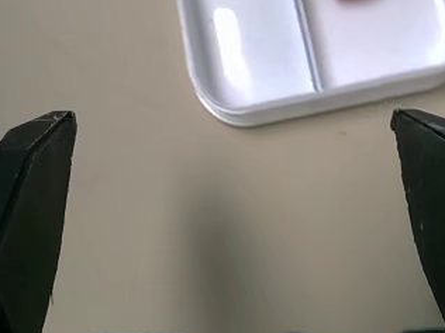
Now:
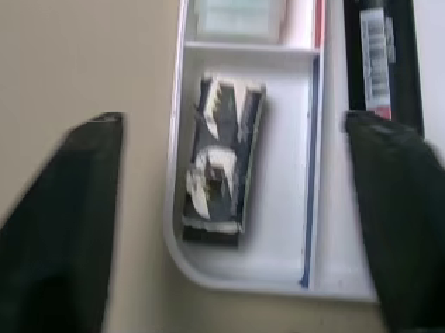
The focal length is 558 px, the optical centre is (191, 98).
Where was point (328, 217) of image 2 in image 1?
[322, 40]
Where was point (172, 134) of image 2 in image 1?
[181, 16]
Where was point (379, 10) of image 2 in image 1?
out of view
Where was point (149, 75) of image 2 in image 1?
out of view
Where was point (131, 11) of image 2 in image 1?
out of view
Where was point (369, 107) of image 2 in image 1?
out of view
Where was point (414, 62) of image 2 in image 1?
out of view
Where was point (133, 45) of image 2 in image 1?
out of view
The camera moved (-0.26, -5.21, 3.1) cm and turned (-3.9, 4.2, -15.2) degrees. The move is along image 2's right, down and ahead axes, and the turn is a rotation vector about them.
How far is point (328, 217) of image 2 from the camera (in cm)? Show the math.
In image 1: (322, 40)
Lens distortion: small
With the camera's turn undone = (322, 40) rotated by (3.9, -4.2, 15.2) degrees = (296, 34)
Parallax in y = 34 - 217 = -183 px
Pixels from centre = 34 - 98 = -64 px
Depth = (focal length * move down - pixels from centre * move ahead) / parallax = (558 * (-5.21) - (-64) * 3.1) / (-183) = (-2907.18 - (-198.4)) / (-183) = -2708.78 / (-183) = 14.8 cm
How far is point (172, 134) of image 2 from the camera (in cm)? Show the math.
In image 1: (181, 16)
Lens distortion: small
With the camera's turn undone = (181, 16) rotated by (3.9, -4.2, 15.2) degrees = (167, -28)
Parallax in y = -28 - 134 = -162 px
Pixels from centre = -28 - 98 = -126 px
Depth = (focal length * move down - pixels from centre * move ahead) / parallax = (558 * (-5.21) - (-126) * 3.1) / (-162) = (-2907.18 - (-390.6)) / (-162) = -2516.58 / (-162) = 15.5 cm
